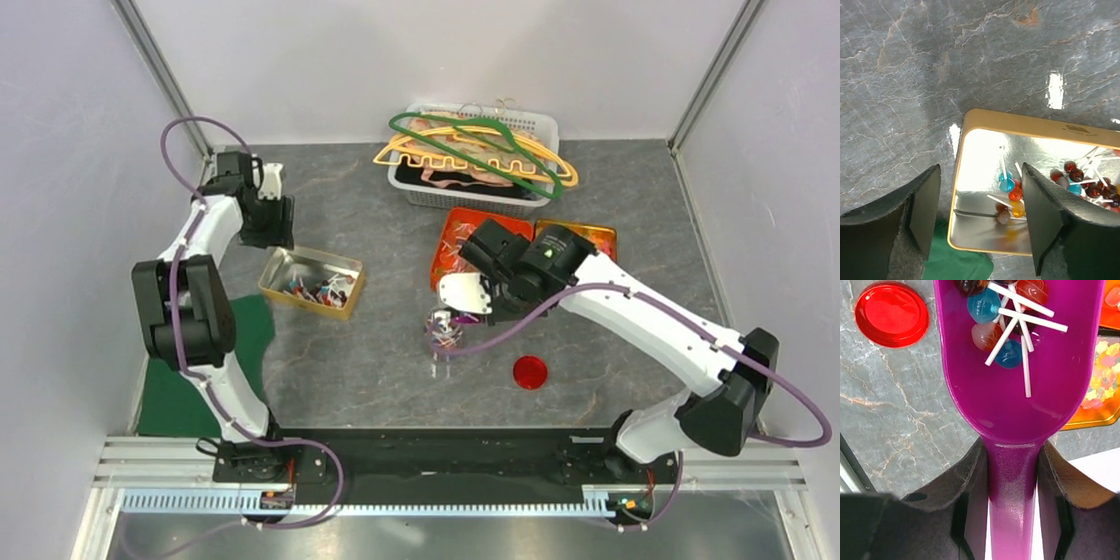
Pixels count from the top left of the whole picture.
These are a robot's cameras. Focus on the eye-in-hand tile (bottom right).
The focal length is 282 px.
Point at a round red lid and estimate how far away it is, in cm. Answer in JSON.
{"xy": [892, 314], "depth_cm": 26.8}
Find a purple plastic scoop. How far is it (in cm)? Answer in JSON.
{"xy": [1019, 396], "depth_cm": 12.9}
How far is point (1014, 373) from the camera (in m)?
0.129
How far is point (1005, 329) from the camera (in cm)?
12.0
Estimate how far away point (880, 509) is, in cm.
3.4
